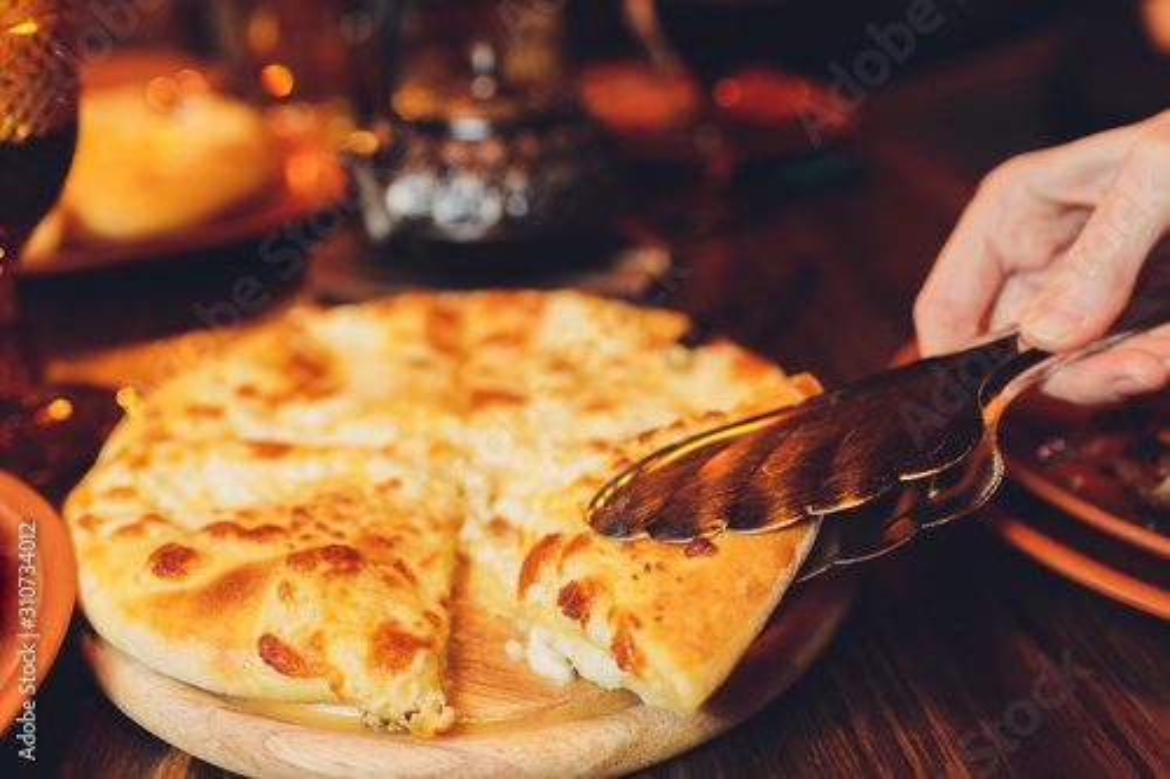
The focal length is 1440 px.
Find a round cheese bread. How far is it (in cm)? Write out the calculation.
Location: (410, 494)
Endpoints: (73, 529), (810, 529)
Apparent size = 810 − 73 = 737 px
Actual size ≈ 24.5 cm
Depth = focal length × actual size ÷ apparent size = 1440 × 24.5 ÷ 737 = 47.9 cm
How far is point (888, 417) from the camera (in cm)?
45.4
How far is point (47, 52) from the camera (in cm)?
51.0
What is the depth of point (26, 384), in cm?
56.2
